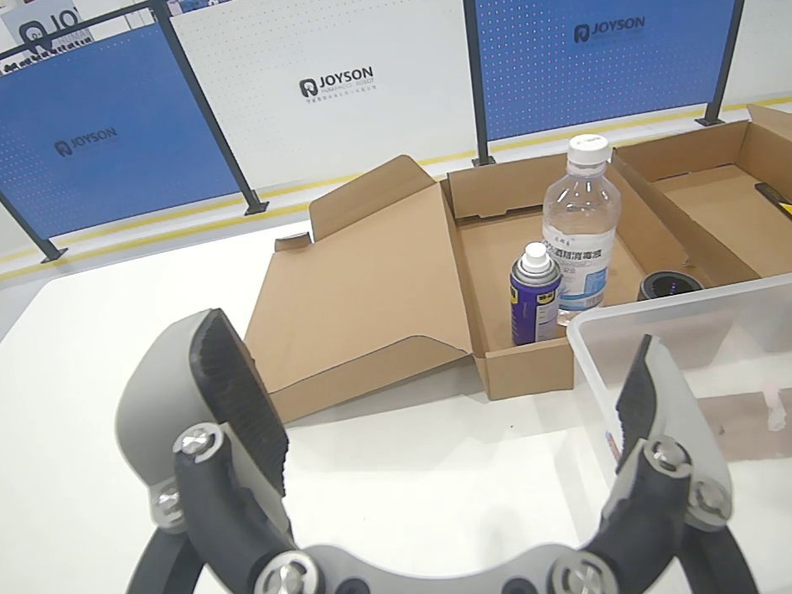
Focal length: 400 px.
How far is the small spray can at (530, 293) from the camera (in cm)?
33.3
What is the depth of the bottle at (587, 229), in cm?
32.1
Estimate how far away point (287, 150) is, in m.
2.37
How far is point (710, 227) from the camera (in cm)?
49.3
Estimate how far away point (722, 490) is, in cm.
7.9
